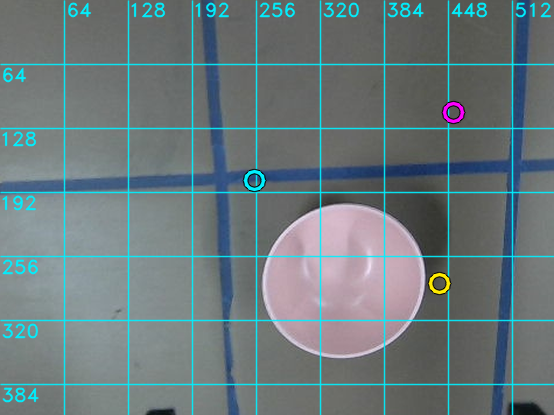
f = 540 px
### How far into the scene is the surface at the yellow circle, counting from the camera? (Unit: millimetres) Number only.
451

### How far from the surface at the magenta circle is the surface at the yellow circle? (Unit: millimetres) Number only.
142

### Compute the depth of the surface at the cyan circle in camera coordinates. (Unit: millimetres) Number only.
433

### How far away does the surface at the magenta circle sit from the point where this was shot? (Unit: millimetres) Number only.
418

